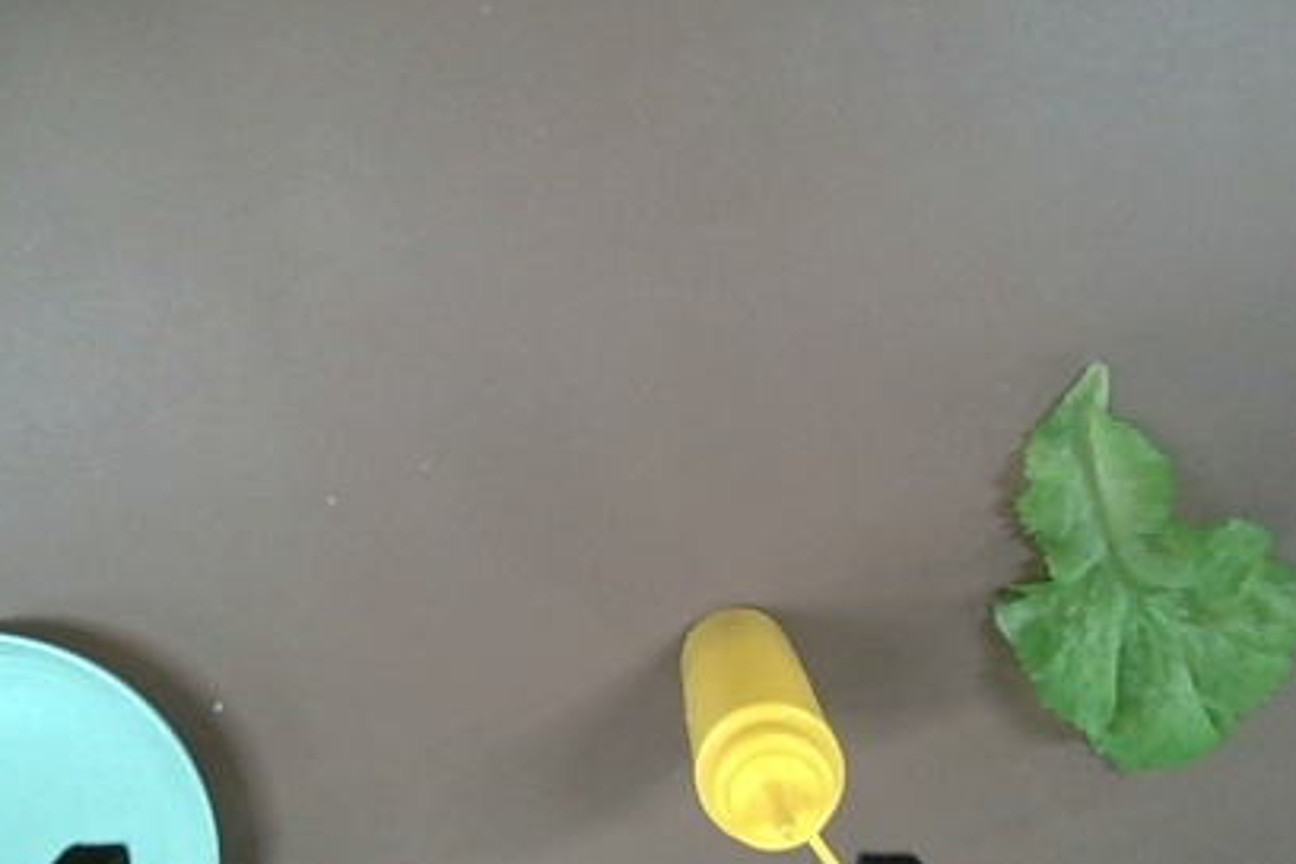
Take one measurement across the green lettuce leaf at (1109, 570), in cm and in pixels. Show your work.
Physical size: about 13.8 cm
Endpoints: (1023, 482), (1247, 711)
Size in pixels = sqrt((1247 - 1023)^2 + (711 - 482)^2) = 320 px
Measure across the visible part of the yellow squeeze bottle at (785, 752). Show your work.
Physical size: about 4.6 cm
Endpoints: (694, 766), (839, 745)
Size in pixels = sqrt((839 - 694)^2 + (766 - 745)^2) = 147 px
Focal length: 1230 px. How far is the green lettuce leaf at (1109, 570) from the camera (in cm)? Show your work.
Depth = focal length * physical size / size in pixels = 1230 * 13.8 / 320 = 53.0 cm
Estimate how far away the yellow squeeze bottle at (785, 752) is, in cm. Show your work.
Depth = focal length * physical size / size in pixels = 1230 * 4.6 / 147 = 38.5 cm
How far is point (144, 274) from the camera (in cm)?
51.7
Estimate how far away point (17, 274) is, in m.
0.519
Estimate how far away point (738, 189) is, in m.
0.504
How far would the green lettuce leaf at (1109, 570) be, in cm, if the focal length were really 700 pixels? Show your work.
Depth = focal length * physical size / size in pixels = 700 * 13.8 / 320 = 30.2 cm
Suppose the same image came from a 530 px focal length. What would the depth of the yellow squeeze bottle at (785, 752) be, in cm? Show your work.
Depth = focal length * physical size / size in pixels = 530 * 4.6 / 147 = 16.6 cm
